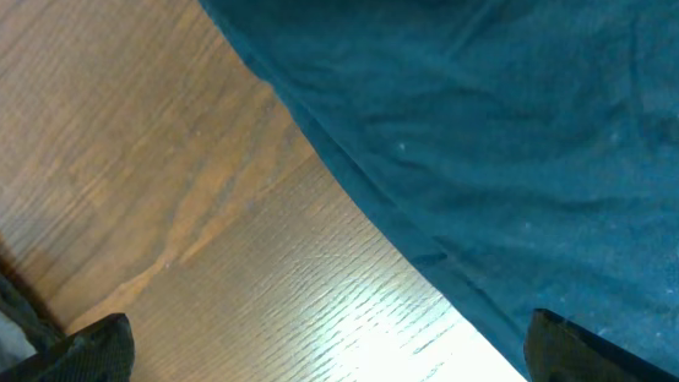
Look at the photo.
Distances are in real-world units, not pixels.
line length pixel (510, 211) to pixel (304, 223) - 0.126 metres
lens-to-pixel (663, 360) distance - 0.236 metres
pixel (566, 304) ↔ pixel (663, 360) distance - 0.064 metres
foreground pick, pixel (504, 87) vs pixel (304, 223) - pixel (504, 87)
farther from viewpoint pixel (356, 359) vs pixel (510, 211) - pixel (356, 359)
